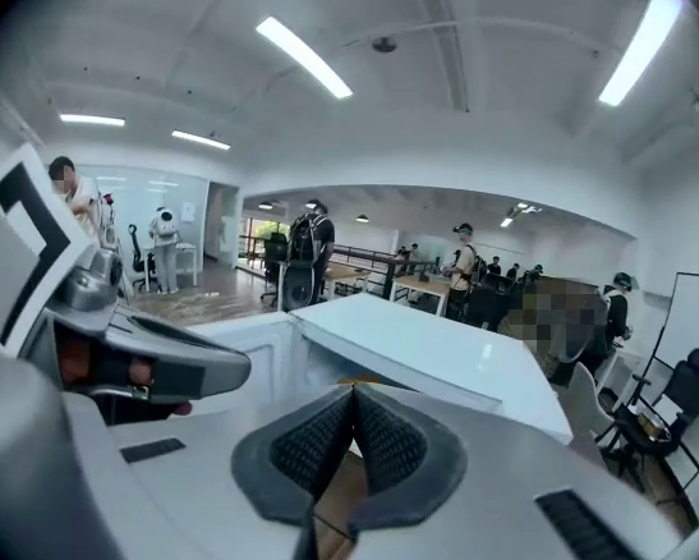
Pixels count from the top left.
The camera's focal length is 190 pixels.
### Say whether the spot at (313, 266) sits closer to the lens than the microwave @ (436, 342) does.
nope

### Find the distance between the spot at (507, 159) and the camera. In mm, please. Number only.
1828

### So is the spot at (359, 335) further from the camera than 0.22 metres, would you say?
yep

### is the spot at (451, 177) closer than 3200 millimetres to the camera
yep

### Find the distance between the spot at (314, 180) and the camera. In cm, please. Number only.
349.6

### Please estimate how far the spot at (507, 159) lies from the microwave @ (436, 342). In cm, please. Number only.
295.9

